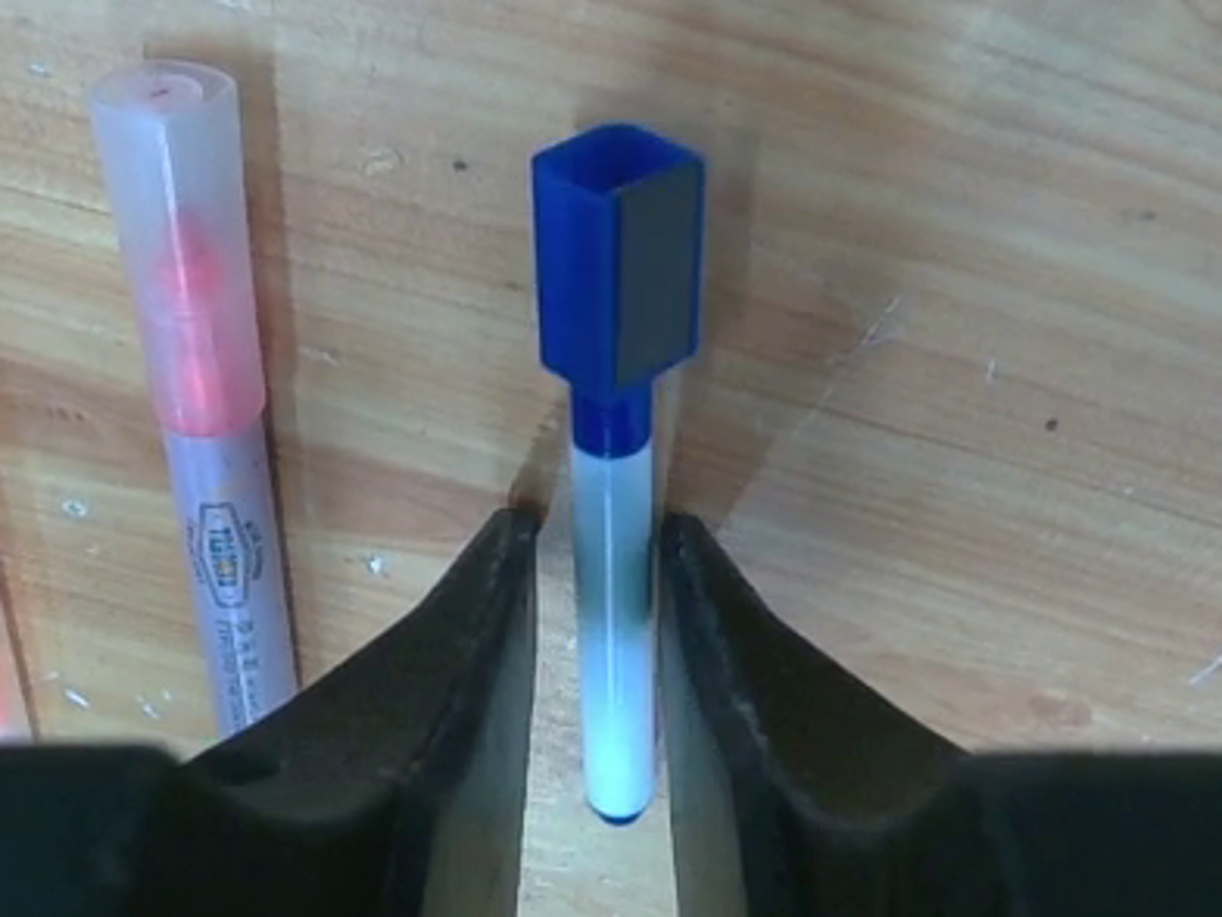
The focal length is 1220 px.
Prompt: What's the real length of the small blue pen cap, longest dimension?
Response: 1.3 inches

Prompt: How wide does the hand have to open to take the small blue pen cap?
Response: 0.6 inches

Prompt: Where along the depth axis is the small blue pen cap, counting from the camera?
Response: 4.2 inches

